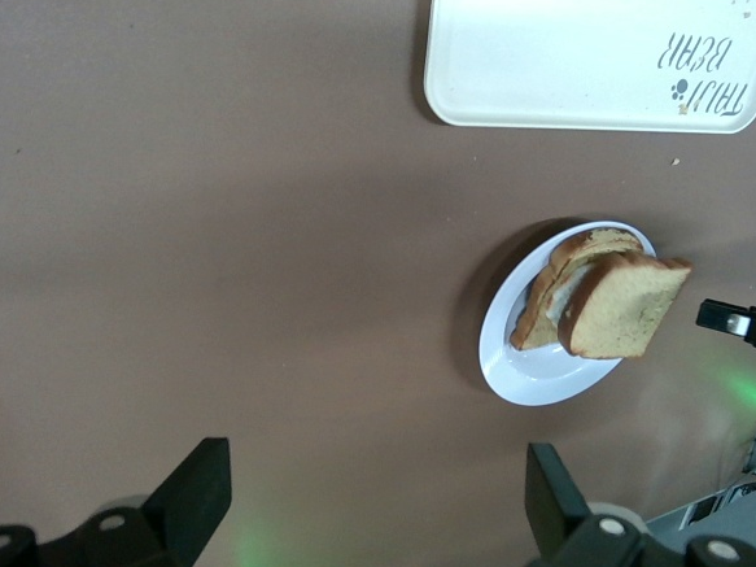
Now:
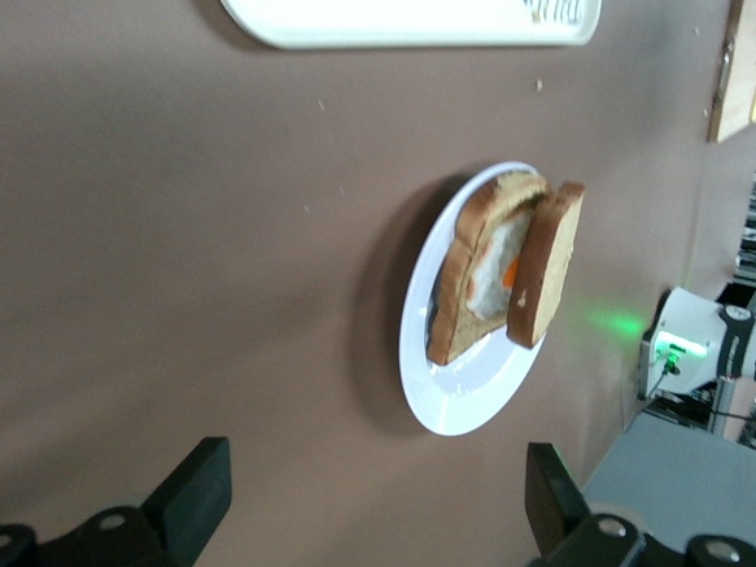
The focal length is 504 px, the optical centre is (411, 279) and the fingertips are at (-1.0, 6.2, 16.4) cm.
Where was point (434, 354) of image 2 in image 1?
[513, 339]
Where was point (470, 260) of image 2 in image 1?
[553, 282]
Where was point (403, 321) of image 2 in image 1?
[491, 307]
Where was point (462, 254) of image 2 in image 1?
[548, 277]
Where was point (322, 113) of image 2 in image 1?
[474, 164]
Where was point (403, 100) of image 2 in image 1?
[538, 162]
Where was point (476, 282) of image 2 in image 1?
[555, 299]
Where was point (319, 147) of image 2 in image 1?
[466, 183]
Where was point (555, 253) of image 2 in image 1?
[611, 294]
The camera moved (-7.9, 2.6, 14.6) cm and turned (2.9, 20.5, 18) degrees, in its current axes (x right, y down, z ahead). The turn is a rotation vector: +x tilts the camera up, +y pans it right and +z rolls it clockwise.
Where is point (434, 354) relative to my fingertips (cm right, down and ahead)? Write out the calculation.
Same point in image 1: (513, 339)
Lens distortion: small
Corrected for the turn = (513, 339) rotated by (-2.9, -20.5, -18) degrees = (351, 358)
Disparity in x = 351 − 434 = -83 px
Pixels from centre = 351 − 411 = -60 px
Depth = (focal length × move right − pixels from centre × move ahead) / disparity = (504 × (-7.9) − (-60) × 14.6) / (-83) = (-3981.6 − (-876)) / (-83) = -3105.6 / (-83) = 37.4 cm
Right of the camera = (x − centre x) × depth / focal length = (434 − 411) × 37.4 / 504 = 1.7 cm
Down from the camera = (y − centre y) × depth / focal length = (354 − 279) × 37.4 / 504 = 5.6 cm
Offset = (right, down, depth) − fingertips = (1.7, 5.6, 37.4) − (-1.0, 6.2, 16.4) = (2.7, -0.6, 21.0) cm
Between the fingers? no
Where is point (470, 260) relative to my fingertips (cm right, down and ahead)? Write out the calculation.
Same point in image 1: (553, 282)
Lens distortion: small
Corrected for the turn = (553, 282) rotated by (-2.9, -20.5, -18) degrees = (370, 292)
Disparity in x = 370 − 470 = -100 px
Pixels from centre = 370 − 411 = -41 px
Depth = (focal length × move right − pixels from centre × move ahead) / disparity = (504 × (-7.9) − (-41) × 14.6) / (-100) = (-3981.6 − (-598.6)) / (-100) = -3383 / (-100) = 33.8 cm
Right of the camera = (x − centre x) × depth / focal length = (470 − 411) × 33.8 / 504 = 4.0 cm
Down from the camera = (y − centre y) × depth / focal length = (260 − 279) × 33.8 / 504 = -1.3 cm
Offset = (right, down, depth) − fingertips = (4.0, -1.3, 33.8) − (-1.0, 6.2, 16.4) = (5.0, -7.5, 17.4) cm
Between the fingers? no
